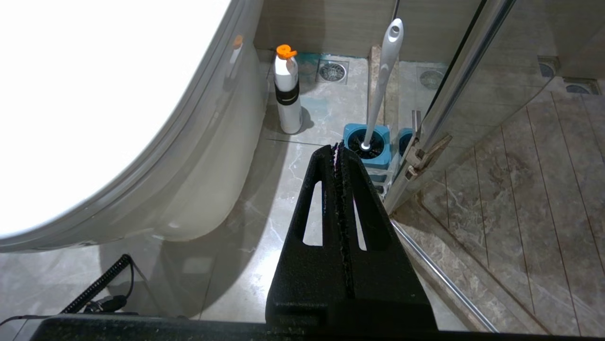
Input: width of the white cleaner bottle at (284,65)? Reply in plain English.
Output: The physical width of the white cleaner bottle at (284,65) comes out to 53 mm.
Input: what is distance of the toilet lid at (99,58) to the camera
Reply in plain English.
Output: Looking through the camera, the toilet lid at (99,58) is about 417 mm away.
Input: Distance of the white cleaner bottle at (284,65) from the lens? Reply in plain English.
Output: By my estimate, the white cleaner bottle at (284,65) is 637 mm from the camera.
